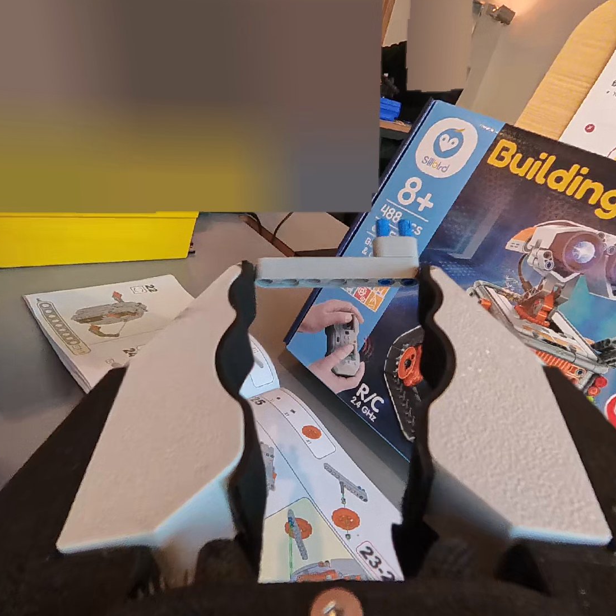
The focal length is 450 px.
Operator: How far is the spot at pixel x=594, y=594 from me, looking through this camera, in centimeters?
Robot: About 5.3 centimeters.
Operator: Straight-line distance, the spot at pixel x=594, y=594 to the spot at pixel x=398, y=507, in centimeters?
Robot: About 24.9 centimeters apart.
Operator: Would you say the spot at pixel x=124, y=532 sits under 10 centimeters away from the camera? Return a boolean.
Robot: true
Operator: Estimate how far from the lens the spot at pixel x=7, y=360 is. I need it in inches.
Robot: I'd say 12.7 inches.
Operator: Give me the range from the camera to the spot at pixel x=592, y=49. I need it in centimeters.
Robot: 33.4 centimeters.
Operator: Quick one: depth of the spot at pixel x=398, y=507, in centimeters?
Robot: Its depth is about 28.4 centimeters.
